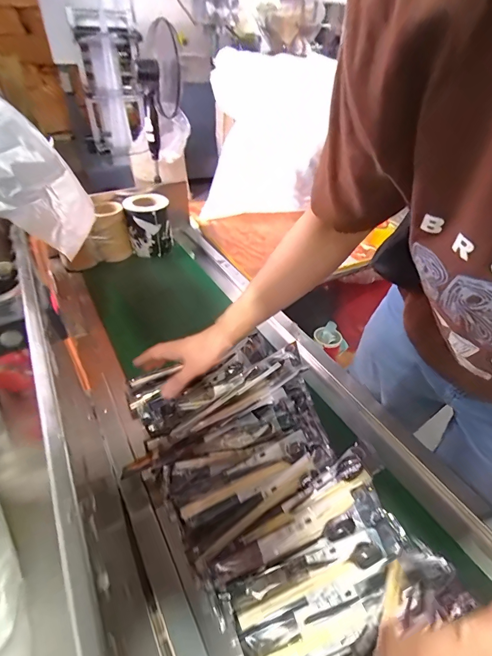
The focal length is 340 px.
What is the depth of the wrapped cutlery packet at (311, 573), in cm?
41.9
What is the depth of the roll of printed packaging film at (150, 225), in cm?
100.7
